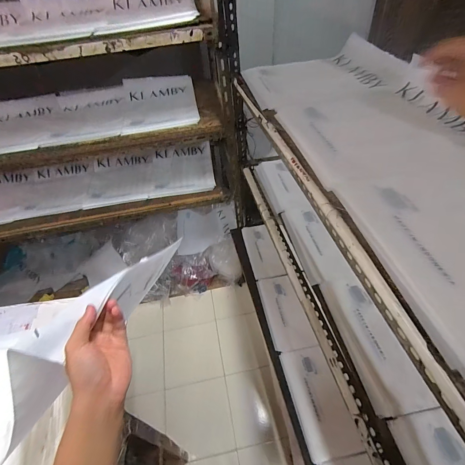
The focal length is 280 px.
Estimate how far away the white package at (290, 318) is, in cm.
108.8
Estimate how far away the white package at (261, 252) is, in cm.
130.5
